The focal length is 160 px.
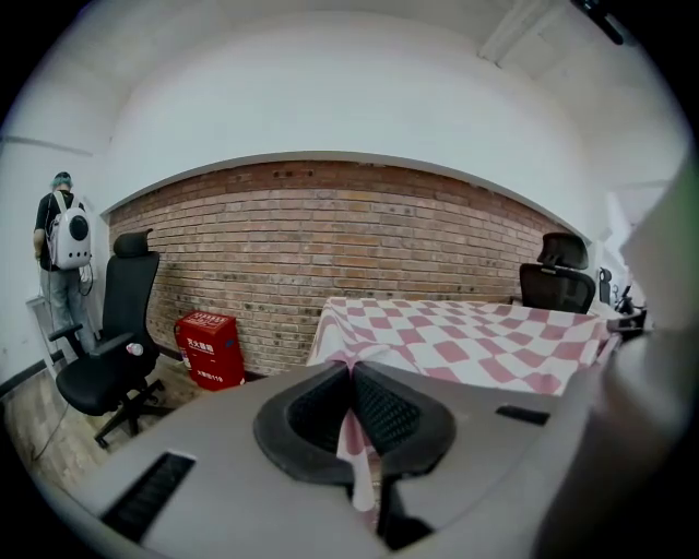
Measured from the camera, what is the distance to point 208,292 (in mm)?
845

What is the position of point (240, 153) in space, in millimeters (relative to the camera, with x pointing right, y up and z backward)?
(-536, 622, -614)

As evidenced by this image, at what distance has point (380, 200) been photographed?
0.80m

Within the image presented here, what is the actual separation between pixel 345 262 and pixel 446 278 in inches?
23.52

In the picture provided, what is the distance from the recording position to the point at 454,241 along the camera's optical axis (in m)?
0.85

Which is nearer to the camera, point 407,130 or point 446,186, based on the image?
point 407,130

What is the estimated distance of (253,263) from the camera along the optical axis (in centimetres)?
83.2

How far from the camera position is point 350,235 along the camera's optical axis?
828 millimetres

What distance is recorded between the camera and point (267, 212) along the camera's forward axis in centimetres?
78.8

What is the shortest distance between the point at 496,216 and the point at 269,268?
4.727 ft

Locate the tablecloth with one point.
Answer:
[481, 333]

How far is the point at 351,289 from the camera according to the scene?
34.57 inches

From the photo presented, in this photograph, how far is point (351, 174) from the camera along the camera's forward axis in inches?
30.32

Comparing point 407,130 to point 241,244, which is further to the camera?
point 241,244

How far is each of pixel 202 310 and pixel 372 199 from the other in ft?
4.12

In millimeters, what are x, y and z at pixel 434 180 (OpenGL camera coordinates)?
(479, 547, -783)

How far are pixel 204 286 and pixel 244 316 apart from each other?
12.90 inches
